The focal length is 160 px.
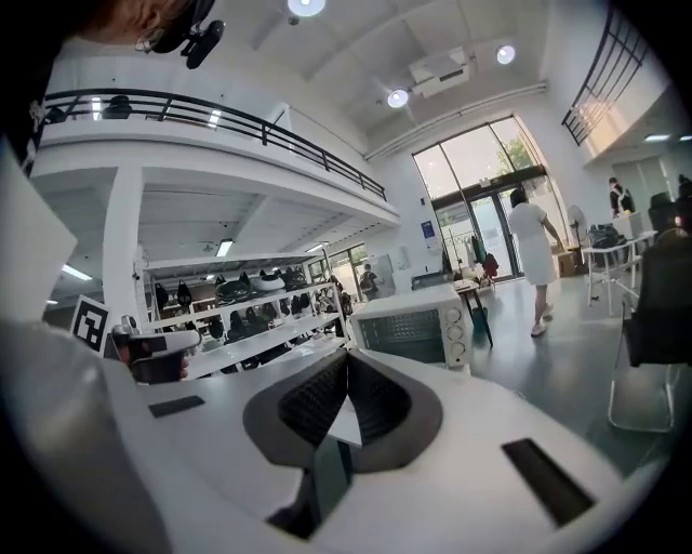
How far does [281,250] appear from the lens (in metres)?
4.930

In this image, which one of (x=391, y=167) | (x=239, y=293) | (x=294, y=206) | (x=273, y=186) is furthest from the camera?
(x=391, y=167)

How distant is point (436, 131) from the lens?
3614 mm

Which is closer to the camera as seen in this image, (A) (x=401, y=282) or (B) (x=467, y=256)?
(B) (x=467, y=256)

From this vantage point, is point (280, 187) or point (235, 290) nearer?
point (235, 290)

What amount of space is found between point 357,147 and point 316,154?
2.454 meters

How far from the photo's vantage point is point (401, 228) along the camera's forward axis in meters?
4.759

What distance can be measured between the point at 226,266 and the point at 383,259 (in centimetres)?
416.3

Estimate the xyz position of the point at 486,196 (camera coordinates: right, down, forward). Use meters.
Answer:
(3.626, -2.017, 3.368)

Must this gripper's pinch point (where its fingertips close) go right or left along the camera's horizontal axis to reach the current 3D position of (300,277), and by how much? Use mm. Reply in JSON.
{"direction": "left", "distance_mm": 587}

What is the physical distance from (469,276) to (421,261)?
1.396 m

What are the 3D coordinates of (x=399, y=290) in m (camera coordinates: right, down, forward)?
(1.492, 0.552, 4.758)

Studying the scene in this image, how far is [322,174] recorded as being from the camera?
2230mm

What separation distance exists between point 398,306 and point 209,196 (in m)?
2.668

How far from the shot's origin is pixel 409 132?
3691 mm

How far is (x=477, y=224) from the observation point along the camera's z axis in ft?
11.868

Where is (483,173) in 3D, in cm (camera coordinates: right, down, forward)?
(361.9, -265.9, 326.4)

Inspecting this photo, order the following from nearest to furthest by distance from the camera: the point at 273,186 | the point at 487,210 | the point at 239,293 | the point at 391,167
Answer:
the point at 239,293
the point at 273,186
the point at 487,210
the point at 391,167

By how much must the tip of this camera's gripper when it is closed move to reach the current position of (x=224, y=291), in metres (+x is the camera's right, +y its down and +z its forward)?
(-1.190, 0.133, 1.225)

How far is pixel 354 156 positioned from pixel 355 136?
792 mm

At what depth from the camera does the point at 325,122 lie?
3.326m

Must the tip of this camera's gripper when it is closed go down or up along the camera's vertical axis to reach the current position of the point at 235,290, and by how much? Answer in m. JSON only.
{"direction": "down", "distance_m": 0.122}

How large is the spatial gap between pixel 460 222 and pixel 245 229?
5079 mm

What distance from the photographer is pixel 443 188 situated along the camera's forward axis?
4006 millimetres

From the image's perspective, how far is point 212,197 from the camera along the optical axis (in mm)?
1767

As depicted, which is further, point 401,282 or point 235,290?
point 401,282

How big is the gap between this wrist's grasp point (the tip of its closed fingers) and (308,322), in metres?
2.048
